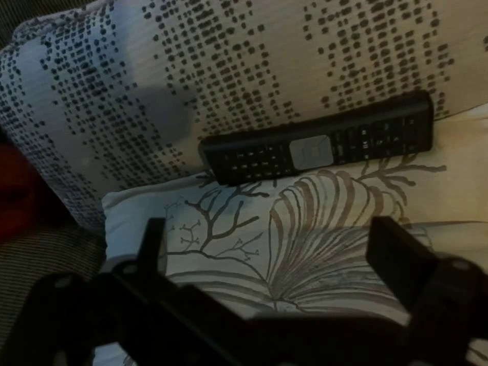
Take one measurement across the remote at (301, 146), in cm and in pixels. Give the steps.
Real span ≈ 19.5 cm
Edge pixels: (210, 167), (433, 118)
Apparent span = √((433 − 210)² + (167 − 118)²) = 228 px
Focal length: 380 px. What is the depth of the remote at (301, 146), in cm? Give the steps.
Depth = focal length × real span ÷ apparent span = 380 × 19.5 ÷ 228 = 32.5 cm
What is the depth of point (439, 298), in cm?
9.3
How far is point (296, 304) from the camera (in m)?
0.292
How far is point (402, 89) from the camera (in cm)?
30.7
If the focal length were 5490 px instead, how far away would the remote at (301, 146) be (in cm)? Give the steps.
Depth = focal length × real span ÷ apparent span = 5490 × 19.5 ÷ 228 = 469.5 cm
